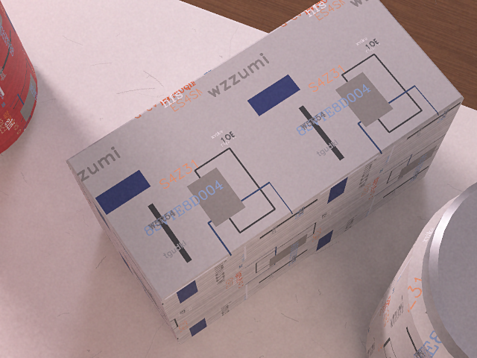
Prompt: Less than 13 centimetres between the lens and point x=163, y=174? Return a boolean.
Response: False

Prompt: Checking: how far is the box at x=267, y=158 from my camera right now? Don't use digits.
Response: Thirty centimetres.

Prompt: Please determine how far apart the box at x=267, y=158 and point x=370, y=348 are. Don't use digits.
Response: Nine centimetres.

Prompt: Determine the distance from point x=226, y=66 to point x=256, y=192. Don't use digits.
Response: Five centimetres.

Prompt: Find the distance between point x=99, y=252 and point x=221, y=105. Don't use digits.
Response: Ten centimetres.

